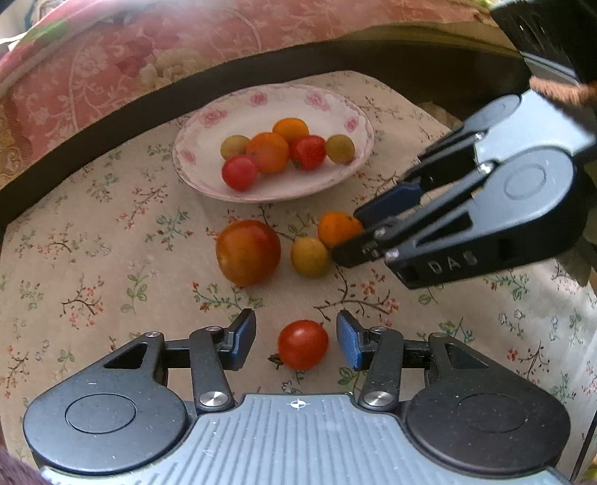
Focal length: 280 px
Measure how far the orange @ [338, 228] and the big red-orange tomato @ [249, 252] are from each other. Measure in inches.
2.4 inches
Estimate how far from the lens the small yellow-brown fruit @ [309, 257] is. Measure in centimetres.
18.1 centimetres
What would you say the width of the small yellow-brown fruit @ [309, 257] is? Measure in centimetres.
2.6 centimetres
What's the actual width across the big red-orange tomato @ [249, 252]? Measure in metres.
0.042 metres
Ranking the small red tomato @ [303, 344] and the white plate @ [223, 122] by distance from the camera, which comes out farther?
the white plate
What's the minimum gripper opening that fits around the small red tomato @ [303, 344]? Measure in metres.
0.029 metres
